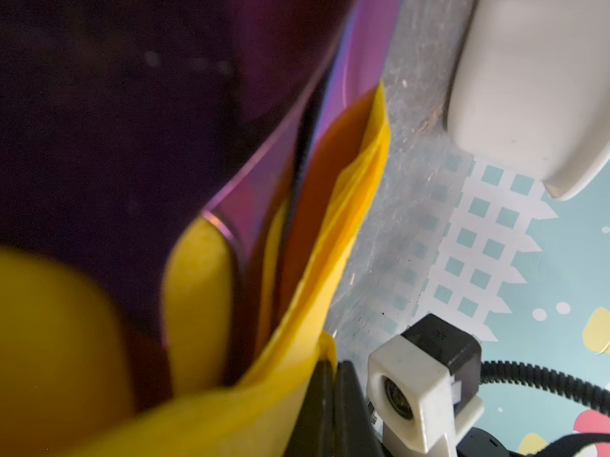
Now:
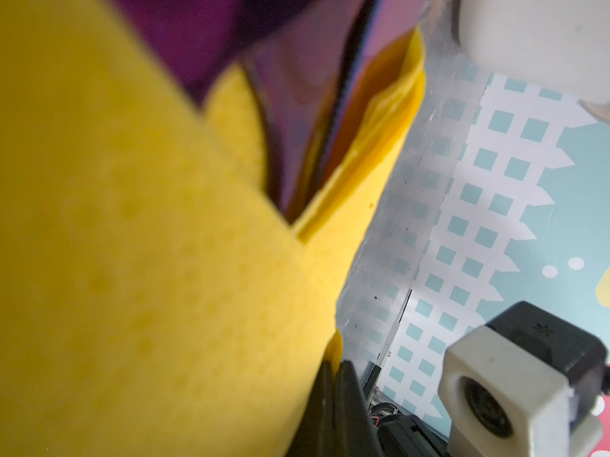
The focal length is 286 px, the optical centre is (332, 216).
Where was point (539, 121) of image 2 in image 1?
[526, 177]
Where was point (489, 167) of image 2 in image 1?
[482, 215]
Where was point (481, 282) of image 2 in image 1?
[477, 321]
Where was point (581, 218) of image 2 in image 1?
[565, 266]
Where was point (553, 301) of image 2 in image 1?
[544, 344]
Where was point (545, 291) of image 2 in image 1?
[536, 333]
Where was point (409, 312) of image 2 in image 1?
hidden
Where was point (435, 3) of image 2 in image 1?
[430, 118]
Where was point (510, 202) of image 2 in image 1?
[502, 247]
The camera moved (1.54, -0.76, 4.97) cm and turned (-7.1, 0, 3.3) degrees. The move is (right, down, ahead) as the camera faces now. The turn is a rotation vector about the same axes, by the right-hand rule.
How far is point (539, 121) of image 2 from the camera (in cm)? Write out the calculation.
Match in image 1: (526, 177)
Lens distortion: small, but non-square pixels can throw off triangulation
Depth by eye ≈ 44.8 cm
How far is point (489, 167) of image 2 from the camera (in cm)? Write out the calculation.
Match in image 1: (482, 215)
Lens distortion: small
With the camera's turn undone = (482, 215) rotated by (7.1, 0, -3.3) degrees = (482, 171)
Shift in x = 482 − 489 = -7 px, too small to triangulate
Depth by eye ≈ 49.2 cm
